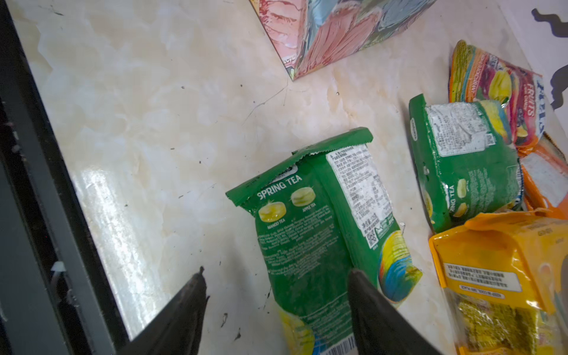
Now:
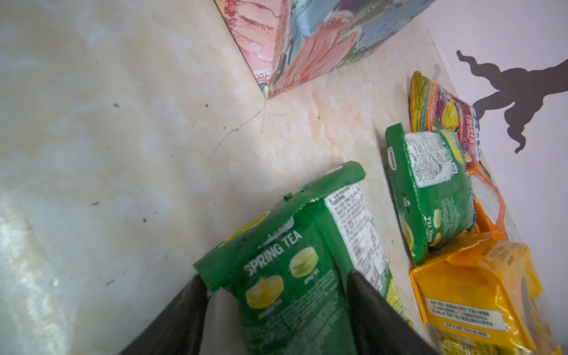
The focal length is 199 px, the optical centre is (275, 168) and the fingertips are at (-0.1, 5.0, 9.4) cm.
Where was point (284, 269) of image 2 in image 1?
[286, 198]
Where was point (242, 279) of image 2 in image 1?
[255, 201]
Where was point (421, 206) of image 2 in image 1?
[440, 174]
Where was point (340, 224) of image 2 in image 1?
[339, 174]
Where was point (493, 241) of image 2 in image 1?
[535, 217]
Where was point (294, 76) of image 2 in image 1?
[316, 59]
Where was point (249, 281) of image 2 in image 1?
[260, 203]
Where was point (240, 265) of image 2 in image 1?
[254, 192]
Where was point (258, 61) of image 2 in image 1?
[285, 49]
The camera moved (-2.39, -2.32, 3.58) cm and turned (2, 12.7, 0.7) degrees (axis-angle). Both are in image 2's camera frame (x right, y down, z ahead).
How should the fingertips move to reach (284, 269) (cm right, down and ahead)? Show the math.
In image 1: (286, 198)
Lens distortion: small
Corrected for the turn = (286, 198) rotated by (-2, -12.7, -0.7) degrees = (242, 206)
Shift in y = 206 - 269 = -63 px
Pixels from centre = 206 - 168 = 38 px
Depth = (focal length · move down - pixels from centre · move ahead) / shift = (199 · (-2.32) - 38 · 3.58) / (-63) = (-461.68 - 136.04) / (-63) = -597.72 / (-63) = 9.5 cm
Right of the camera ≈ 0.4 cm
Down from the camera ≈ 4.5 cm
Offset = (right, down, depth) - fingertips = (0.4, 4.5, 9.5) - (-0.1, 5.0, 9.4) = (0.5, -0.5, 0.1) cm
Between the fingers? yes
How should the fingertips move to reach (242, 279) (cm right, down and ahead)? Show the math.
In image 1: (255, 201)
Lens distortion: small
Corrected for the turn = (255, 201) rotated by (-2, -12.7, -0.7) degrees = (209, 211)
Shift in y = 211 - 279 = -68 px
Pixels from centre = 211 - 168 = 43 px
Depth = (focal length · move down - pixels from centre · move ahead) / shift = (199 · (-2.32) - 43 · 3.58) / (-68) = (-461.68 - 153.94) / (-68) = -615.62 / (-68) = 9.1 cm
Right of the camera ≈ -1.5 cm
Down from the camera ≈ 4.7 cm
Offset = (right, down, depth) - fingertips = (-1.5, 4.7, 9.1) - (-0.1, 5.0, 9.4) = (-1.4, -0.3, -0.3) cm
Between the fingers? yes
